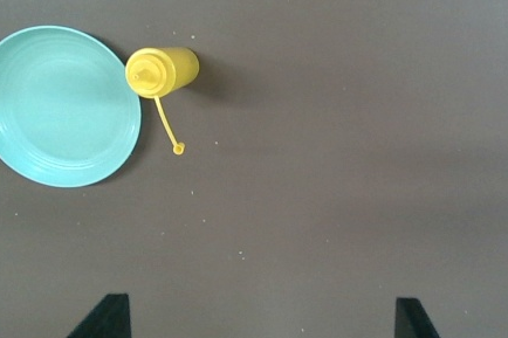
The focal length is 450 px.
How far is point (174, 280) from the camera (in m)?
0.631
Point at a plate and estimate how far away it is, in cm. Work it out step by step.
Position in the image: (55, 104)
Opposite edges: (57, 26), (57, 186)
Size in the image = 186 - 26 = 160 px
Physical size ~ 19.8 cm
Distance = focal length * physical size / size in the image = 450 * 19.8 / 160 = 55.7 cm
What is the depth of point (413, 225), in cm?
62.3
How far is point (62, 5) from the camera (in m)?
0.542
